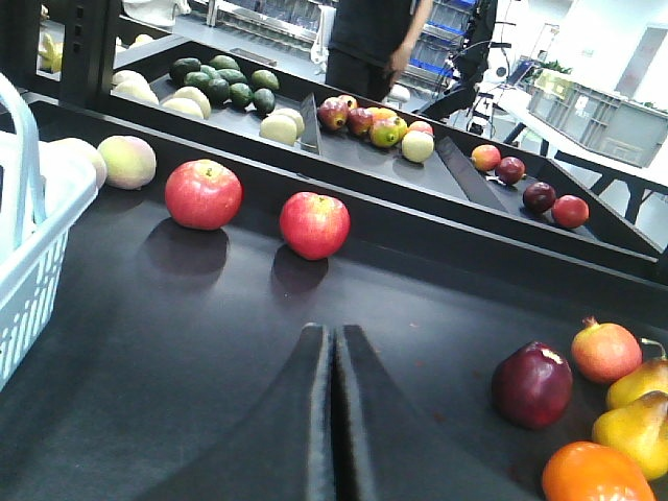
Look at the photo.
Input: Which way is the handle from the gripper, left or right? Tell me briefly.
Output: Left, judging by the image.
Input: Which way is the basket from the gripper, left or right? Tell me briefly.
Output: Left, judging by the image.
Input: How far ahead of the fingertips is the basket, measured along the gripper's pointing direction? (Unit: cm) Tell me briefly.
Output: Roughly 26.9 cm.
